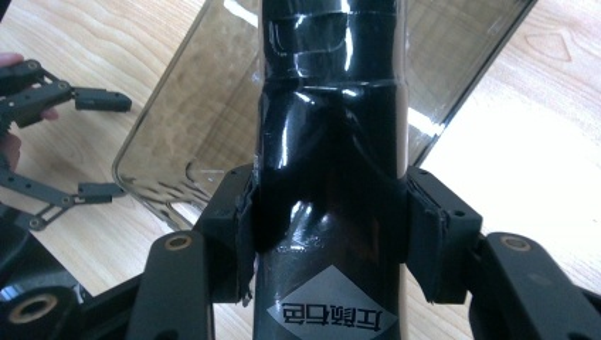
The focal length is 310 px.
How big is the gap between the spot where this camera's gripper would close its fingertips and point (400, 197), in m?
0.036

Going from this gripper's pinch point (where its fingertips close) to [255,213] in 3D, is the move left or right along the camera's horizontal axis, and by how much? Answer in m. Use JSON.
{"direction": "left", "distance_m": 0.021}

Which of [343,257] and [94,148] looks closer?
[343,257]

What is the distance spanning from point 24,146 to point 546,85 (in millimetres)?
466

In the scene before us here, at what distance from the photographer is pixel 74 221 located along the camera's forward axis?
0.301m

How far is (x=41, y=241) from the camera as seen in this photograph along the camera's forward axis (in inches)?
12.29

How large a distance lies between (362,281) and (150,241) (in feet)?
0.838

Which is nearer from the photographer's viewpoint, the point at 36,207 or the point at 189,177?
the point at 36,207

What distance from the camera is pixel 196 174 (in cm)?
26.7

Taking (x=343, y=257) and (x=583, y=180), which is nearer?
(x=343, y=257)

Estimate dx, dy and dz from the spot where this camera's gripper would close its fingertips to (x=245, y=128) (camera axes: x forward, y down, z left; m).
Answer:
(0.143, -0.041, 0.054)

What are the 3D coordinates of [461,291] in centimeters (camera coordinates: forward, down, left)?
(7.4, 2.9, -3.9)

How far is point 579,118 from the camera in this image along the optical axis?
198 mm

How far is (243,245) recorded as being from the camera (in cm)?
7.5

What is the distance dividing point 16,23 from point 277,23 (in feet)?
1.323

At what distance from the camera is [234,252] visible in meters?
0.071

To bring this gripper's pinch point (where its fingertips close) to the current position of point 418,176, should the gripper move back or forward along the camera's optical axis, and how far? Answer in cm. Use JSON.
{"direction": "back", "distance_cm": 2.2}

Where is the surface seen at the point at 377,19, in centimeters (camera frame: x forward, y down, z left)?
(7.1, -3.5, -1.8)

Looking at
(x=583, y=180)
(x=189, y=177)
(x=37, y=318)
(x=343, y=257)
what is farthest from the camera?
(x=189, y=177)

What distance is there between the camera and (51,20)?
0.312m

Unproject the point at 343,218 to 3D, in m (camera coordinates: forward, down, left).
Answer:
(0.076, 0.012, -0.011)

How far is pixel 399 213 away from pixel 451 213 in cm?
1.3

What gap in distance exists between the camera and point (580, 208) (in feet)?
0.648

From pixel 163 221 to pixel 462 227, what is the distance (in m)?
0.259

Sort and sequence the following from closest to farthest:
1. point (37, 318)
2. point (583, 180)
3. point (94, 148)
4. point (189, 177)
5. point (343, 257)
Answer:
point (37, 318) < point (343, 257) < point (583, 180) < point (189, 177) < point (94, 148)

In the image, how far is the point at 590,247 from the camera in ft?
0.644

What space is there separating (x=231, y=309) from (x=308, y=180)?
22.5 centimetres
